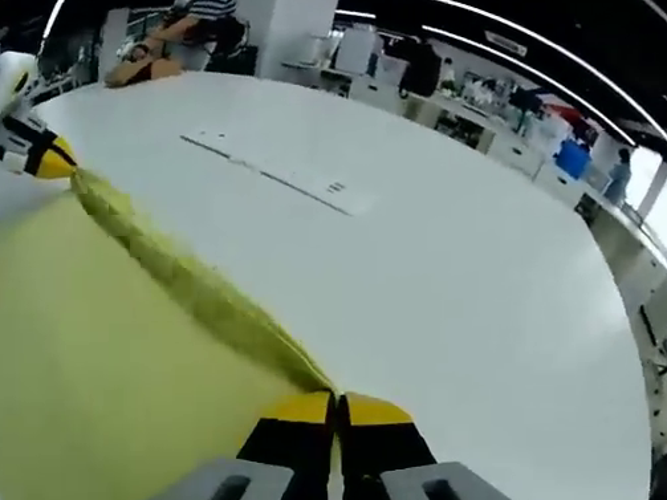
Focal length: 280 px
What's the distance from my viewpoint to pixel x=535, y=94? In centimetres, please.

about 356.4 centimetres

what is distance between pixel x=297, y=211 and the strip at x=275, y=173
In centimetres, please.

about 7.8 centimetres

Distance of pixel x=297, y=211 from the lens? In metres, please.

about 0.252 metres

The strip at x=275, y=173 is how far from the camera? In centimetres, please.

about 30.2 centimetres

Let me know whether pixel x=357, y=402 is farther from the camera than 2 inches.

yes

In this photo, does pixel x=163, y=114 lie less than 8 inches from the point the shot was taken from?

no

